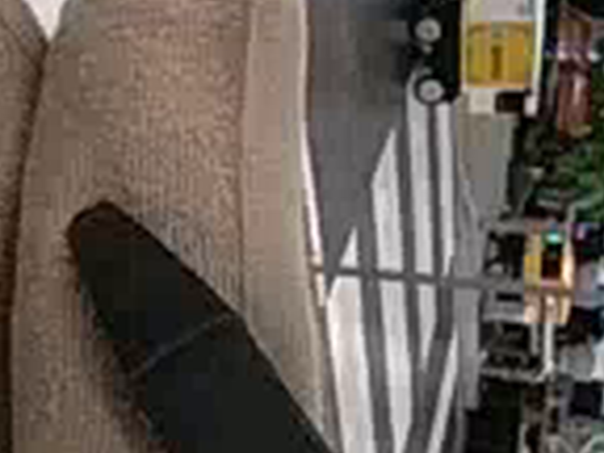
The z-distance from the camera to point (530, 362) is 838.0 cm.
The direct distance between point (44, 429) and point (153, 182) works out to 6.4 cm.
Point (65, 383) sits 20.3 cm from the camera.
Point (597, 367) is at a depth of 871.6 cm.
